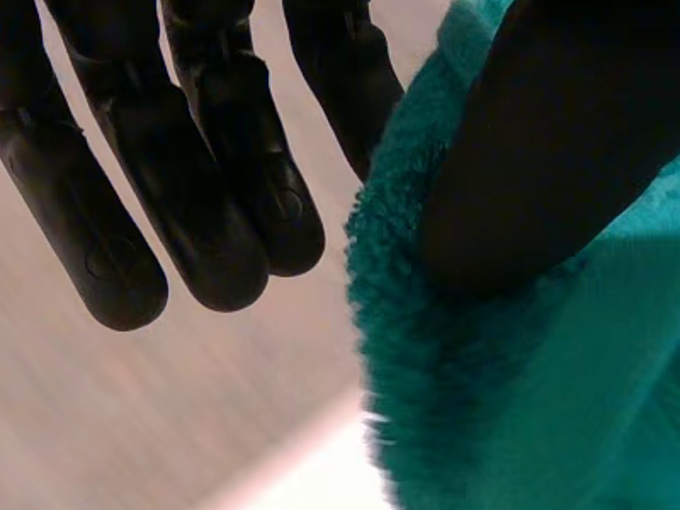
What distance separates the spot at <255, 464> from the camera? 58.4 cm
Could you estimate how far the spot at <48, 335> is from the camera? 51.6 cm
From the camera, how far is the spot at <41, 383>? 51.5 cm
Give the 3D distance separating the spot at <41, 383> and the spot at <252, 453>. 19.0 cm
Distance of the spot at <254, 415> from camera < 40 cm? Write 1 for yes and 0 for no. 0
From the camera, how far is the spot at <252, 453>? 58.3 cm
